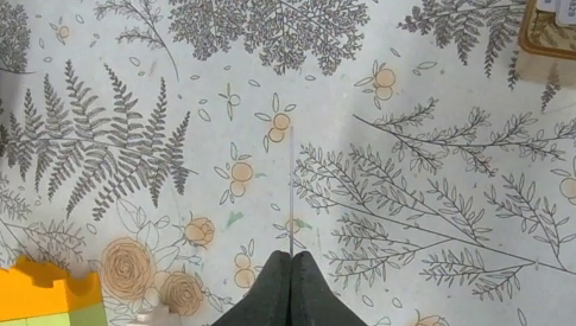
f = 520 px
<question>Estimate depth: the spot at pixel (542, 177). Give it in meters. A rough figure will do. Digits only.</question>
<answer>0.25</answer>
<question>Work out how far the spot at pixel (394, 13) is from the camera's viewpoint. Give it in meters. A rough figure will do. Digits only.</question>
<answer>0.27</answer>
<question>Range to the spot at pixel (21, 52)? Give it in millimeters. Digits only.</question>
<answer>351</answer>
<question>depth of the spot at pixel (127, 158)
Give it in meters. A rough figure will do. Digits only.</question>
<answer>0.32</answer>
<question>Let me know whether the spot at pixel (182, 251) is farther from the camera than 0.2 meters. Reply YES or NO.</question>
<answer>YES</answer>
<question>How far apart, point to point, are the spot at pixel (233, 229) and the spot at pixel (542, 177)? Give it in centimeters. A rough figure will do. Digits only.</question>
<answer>17</answer>
